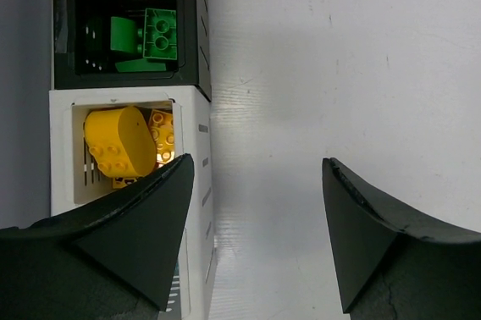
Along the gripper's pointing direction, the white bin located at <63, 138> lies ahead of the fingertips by 6.2 centimeters.
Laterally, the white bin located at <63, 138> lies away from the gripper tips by 14.6 centimeters to the left.
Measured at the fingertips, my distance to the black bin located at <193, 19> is 15.4 centimeters.
